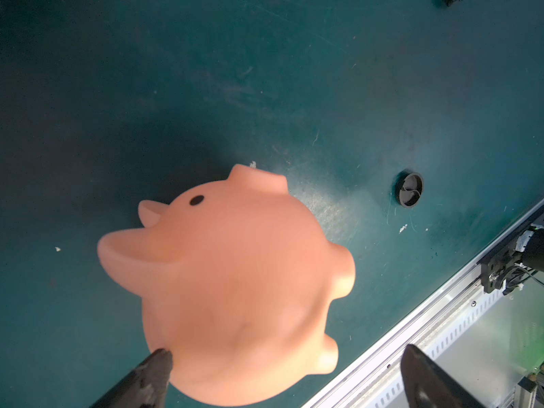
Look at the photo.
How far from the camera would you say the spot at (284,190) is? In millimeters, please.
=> 118 mm
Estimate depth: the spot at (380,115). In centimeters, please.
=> 20.6 cm
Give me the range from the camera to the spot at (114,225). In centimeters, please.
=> 15.5 cm
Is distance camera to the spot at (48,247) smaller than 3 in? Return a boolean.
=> false
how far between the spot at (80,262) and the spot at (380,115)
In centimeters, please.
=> 25.4 cm
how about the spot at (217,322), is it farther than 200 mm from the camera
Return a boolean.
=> false
